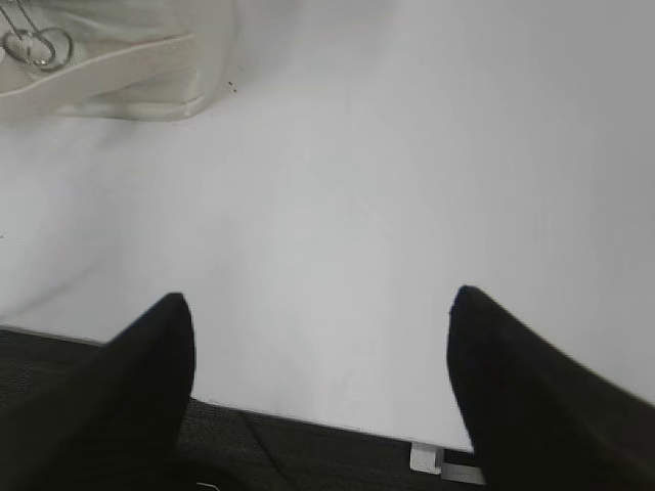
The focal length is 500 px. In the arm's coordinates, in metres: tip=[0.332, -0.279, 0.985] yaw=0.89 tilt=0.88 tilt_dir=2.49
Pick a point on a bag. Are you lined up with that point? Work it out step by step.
Bag: pixel (103, 61)
Going straight down, the gripper lands at: (333, 419)
Gap right in the picture ≈ -0.139 m
Gap up in the picture ≈ 0.204 m
Picture right, in the arm's axes = (cos(yaw), sin(yaw)) = (cos(0.89), sin(0.89)) = (0.629, 0.777)
Picture up, in the arm's axes = (-sin(yaw), cos(yaw)) = (-0.777, 0.629)
Move = gap right × picture right + gap up × picture up = -0.139 × (0.629, 0.777) + 0.204 × (-0.777, 0.629) = (-0.246, 0.020) m
Target = tip + move = (0.332, -0.279) + (-0.246, 0.020) = (0.086, -0.259) m
Length of the move = √((-0.246)² + 0.020²) = 0.247 m
Lined up (within 0.02 m)? 0.247 ≥ 0.02, so no
